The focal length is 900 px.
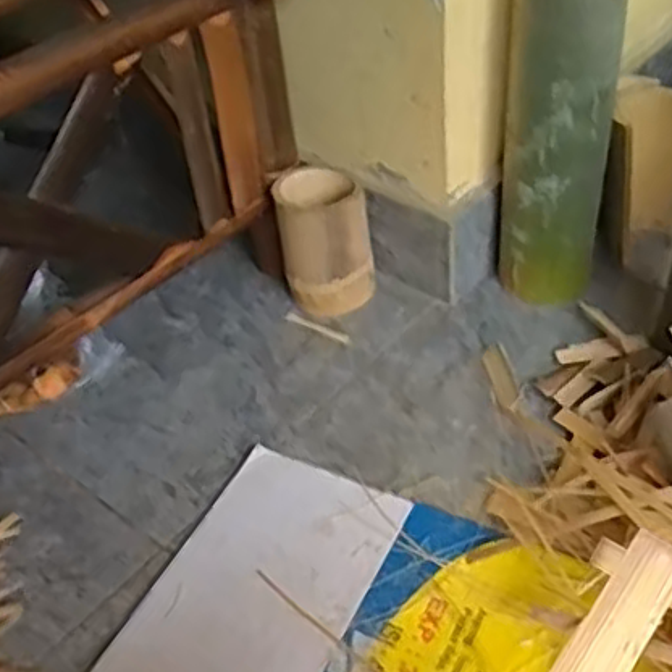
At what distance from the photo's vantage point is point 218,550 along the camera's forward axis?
0.691 m

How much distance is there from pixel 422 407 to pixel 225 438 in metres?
0.175

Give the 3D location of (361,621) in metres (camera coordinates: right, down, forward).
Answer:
(0.018, 0.200, 0.640)

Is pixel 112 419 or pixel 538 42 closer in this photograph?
pixel 538 42

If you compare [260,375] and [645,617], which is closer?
[645,617]

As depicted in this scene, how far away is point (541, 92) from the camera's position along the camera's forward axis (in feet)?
2.454

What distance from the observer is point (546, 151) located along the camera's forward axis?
2.545 feet

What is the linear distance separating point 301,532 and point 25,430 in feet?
0.928

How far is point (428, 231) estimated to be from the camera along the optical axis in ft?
2.829

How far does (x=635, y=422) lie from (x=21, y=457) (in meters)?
0.520

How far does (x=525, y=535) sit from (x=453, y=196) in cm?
33.4

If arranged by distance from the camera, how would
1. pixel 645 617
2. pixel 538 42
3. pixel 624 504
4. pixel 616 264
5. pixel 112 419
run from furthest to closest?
1. pixel 616 264
2. pixel 112 419
3. pixel 538 42
4. pixel 624 504
5. pixel 645 617

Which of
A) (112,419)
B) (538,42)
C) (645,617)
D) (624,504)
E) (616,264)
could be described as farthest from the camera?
(616,264)

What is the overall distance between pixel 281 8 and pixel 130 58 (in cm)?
20.3

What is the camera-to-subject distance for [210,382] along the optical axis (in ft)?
2.780

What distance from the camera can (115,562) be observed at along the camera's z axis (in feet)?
2.311

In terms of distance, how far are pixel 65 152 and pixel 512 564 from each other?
454 mm

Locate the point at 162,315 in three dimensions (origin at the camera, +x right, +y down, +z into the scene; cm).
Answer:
(-17.3, -2.0, 90.6)

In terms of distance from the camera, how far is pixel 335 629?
639mm

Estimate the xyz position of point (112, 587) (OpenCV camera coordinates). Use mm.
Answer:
(-168, 189, 692)

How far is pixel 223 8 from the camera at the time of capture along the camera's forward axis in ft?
2.404

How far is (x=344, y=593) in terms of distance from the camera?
656 mm

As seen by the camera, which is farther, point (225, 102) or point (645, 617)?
point (225, 102)
